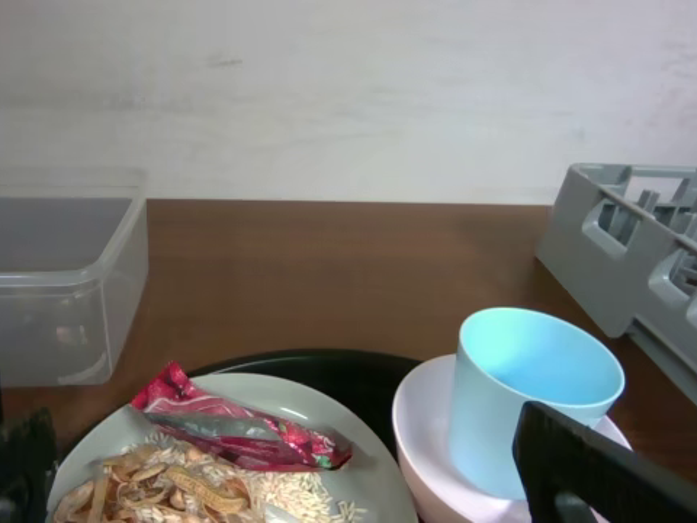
[request] How much lateral travel brings the tool tip in line with the wrapper located at (238, 426) in cm? Roughly is fine.
[reply] Left by 3 cm.
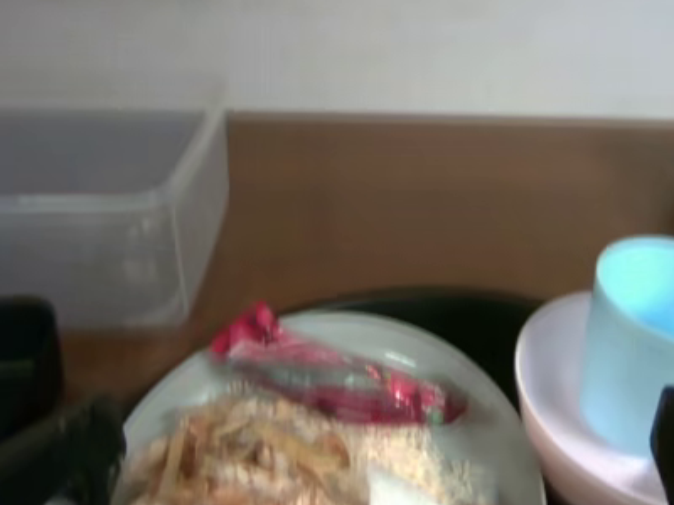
[request] How much lateral travel brings the tool tip in line with the small white bowl located at (560, 409) in cm? Roughly is fine.
[reply] Right by 8 cm.
